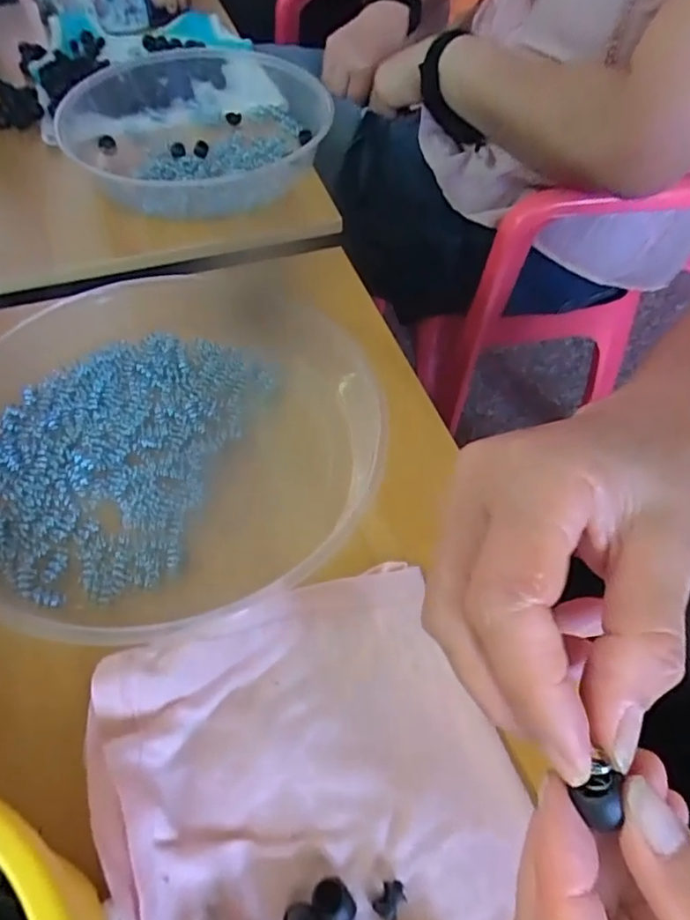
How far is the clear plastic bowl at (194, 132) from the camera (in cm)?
51.7
